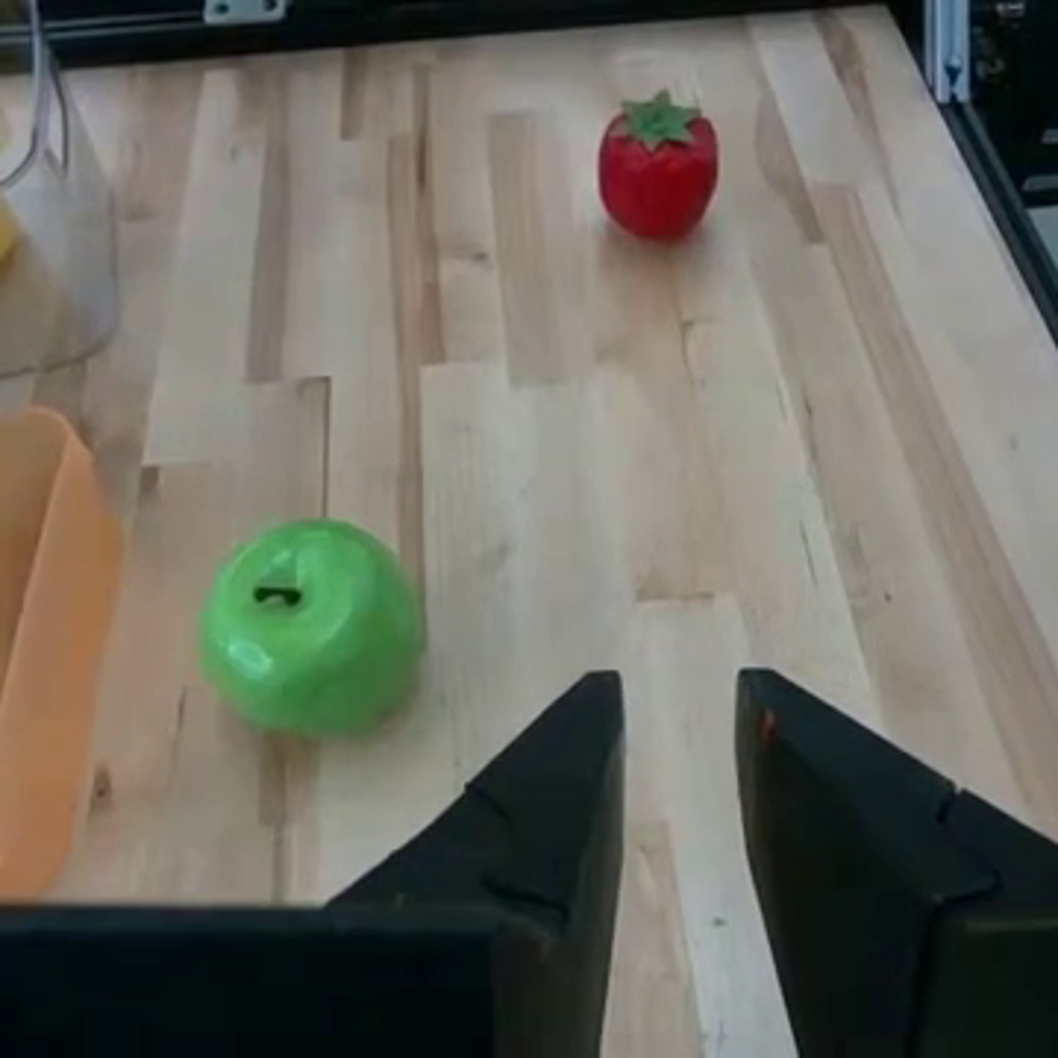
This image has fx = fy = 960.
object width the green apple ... 3.0 inches.
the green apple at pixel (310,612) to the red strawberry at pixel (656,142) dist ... 11.6 inches.
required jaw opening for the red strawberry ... 2.3 inches.
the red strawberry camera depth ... 18.6 inches.
